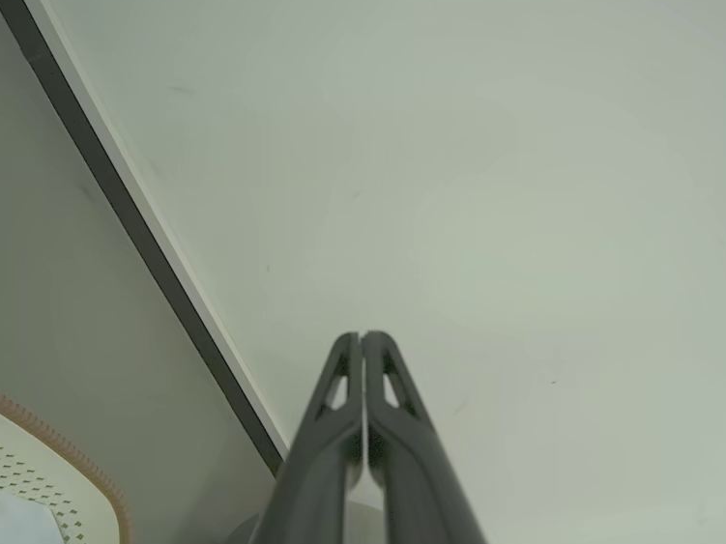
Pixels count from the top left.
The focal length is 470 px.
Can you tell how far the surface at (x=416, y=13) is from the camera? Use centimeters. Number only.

58.4

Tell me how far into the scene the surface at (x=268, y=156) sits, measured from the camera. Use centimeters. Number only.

67.5

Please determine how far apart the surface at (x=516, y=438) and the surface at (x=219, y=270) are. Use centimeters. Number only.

60.5

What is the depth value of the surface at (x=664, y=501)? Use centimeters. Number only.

86.8

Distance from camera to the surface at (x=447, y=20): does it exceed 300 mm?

yep

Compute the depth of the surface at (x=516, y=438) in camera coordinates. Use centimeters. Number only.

84.8

